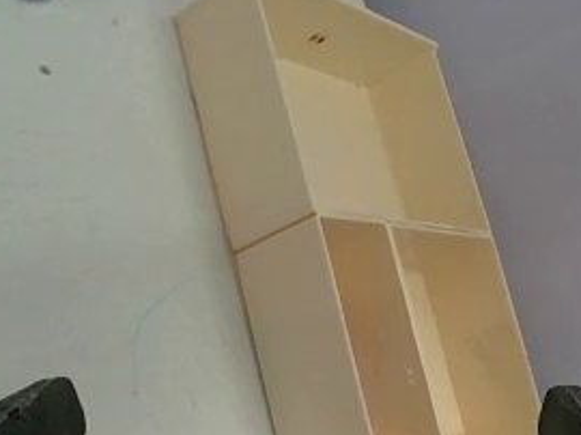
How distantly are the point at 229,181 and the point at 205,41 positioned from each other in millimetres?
92

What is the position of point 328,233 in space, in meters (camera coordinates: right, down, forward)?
(0.023, 0.011, 0.521)

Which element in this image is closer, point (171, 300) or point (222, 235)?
point (171, 300)

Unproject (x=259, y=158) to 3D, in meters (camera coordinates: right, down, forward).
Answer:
(-0.018, -0.035, 0.517)

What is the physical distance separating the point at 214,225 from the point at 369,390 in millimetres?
143

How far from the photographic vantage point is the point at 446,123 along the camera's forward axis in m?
0.69

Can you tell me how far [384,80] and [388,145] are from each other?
0.06m

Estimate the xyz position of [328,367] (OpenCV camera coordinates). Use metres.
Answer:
(0.021, 0.085, 0.474)

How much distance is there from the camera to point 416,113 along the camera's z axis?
27.80 inches

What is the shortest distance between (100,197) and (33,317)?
0.09 metres

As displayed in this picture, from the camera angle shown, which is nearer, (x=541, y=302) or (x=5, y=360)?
(x=5, y=360)

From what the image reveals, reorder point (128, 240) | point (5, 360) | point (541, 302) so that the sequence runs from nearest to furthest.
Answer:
point (5, 360) → point (128, 240) → point (541, 302)

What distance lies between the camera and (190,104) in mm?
555

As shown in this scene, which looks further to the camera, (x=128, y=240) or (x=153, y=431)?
(x=128, y=240)

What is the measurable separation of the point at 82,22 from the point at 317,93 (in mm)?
214

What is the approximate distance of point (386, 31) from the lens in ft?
2.16

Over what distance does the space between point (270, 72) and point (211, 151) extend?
0.07 m

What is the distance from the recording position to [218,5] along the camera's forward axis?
0.55 metres

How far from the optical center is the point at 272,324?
504 millimetres

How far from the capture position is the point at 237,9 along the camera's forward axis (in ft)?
1.76

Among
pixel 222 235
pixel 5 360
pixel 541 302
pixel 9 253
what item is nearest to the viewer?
pixel 5 360

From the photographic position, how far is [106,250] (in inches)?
18.02

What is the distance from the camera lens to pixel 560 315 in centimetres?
75.3
